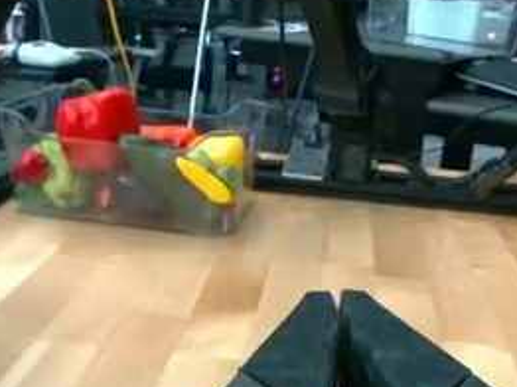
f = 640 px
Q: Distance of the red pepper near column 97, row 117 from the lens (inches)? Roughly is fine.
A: 24 inches
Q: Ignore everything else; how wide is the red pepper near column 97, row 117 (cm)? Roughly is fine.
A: 8 centimeters
